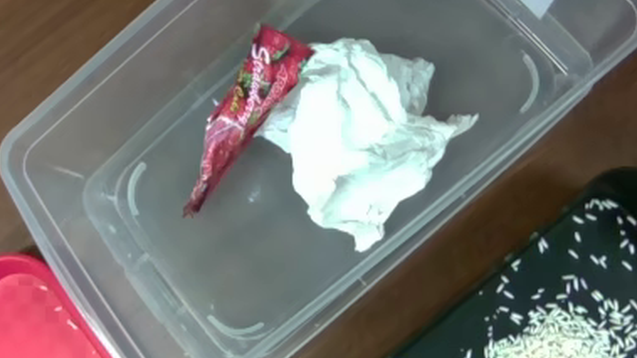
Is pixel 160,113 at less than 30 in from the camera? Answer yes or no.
yes
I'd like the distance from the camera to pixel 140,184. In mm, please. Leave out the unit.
388
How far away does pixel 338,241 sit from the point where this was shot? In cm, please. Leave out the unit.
36.2
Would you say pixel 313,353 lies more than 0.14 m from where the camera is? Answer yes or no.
yes
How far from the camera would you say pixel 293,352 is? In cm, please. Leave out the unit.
35.0
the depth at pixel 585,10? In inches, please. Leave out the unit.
12.4
